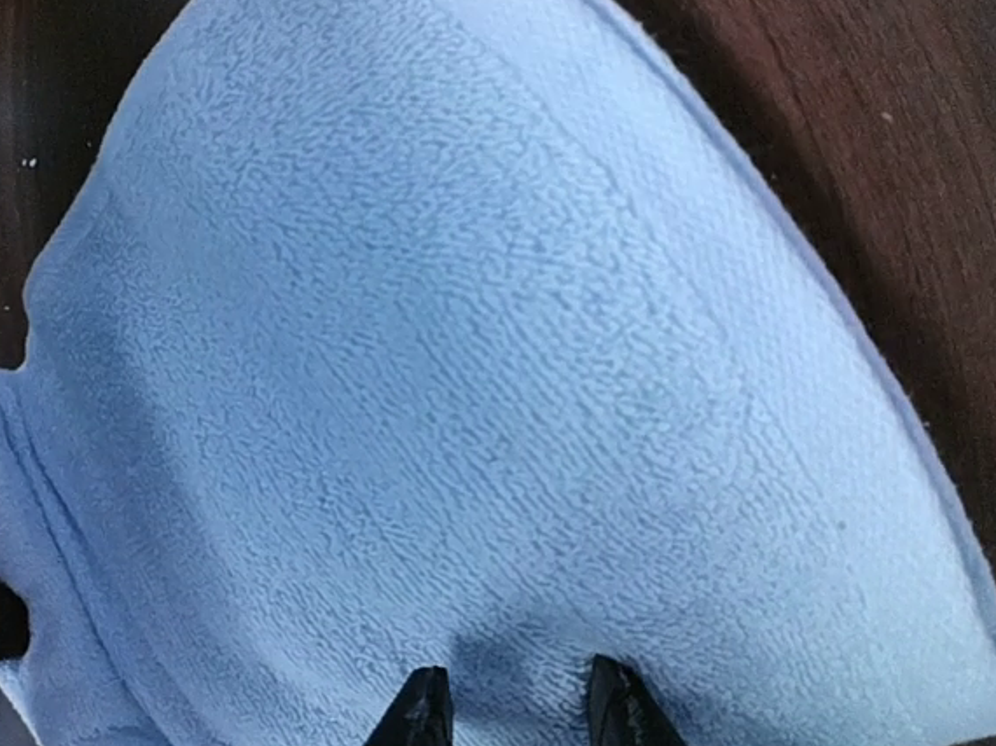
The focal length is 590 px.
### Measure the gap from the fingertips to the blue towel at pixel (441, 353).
My estimate: 60 mm.

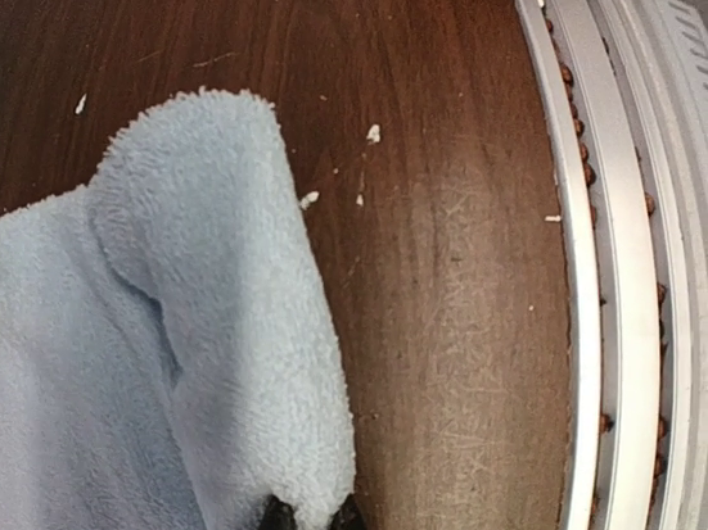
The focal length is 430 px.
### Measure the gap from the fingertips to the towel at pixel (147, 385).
My estimate: 61 mm.

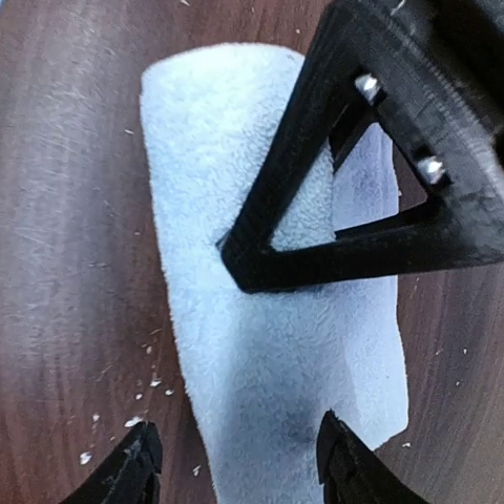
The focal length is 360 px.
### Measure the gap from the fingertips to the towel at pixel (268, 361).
My estimate: 25 mm.

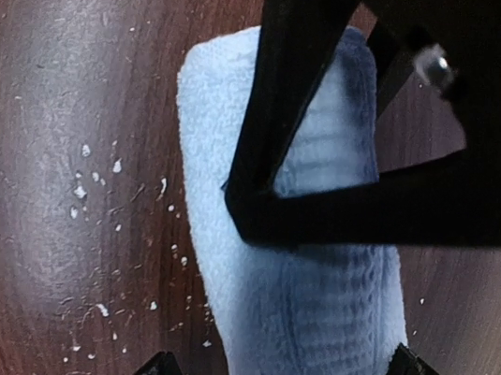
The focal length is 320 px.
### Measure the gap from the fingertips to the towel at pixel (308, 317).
My estimate: 33 mm.

